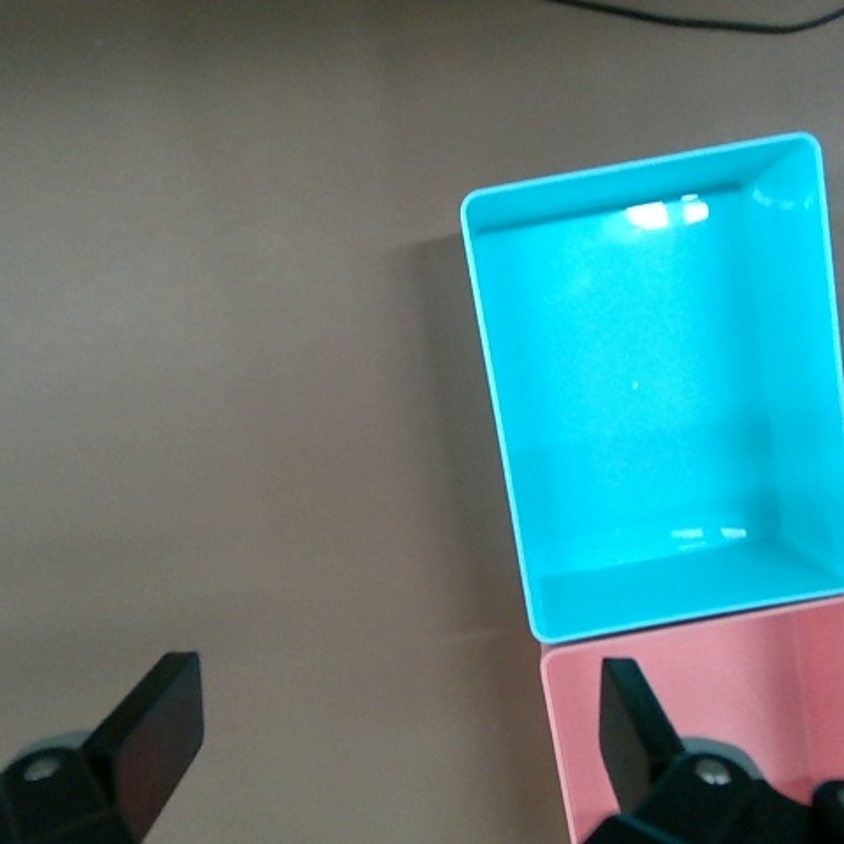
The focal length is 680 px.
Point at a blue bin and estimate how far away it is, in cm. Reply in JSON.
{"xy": [656, 294], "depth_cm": 55.1}
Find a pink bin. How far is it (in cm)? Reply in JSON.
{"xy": [774, 684], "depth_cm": 59.3}
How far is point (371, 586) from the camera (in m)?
0.584
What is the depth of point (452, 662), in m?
0.593
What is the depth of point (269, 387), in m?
0.562
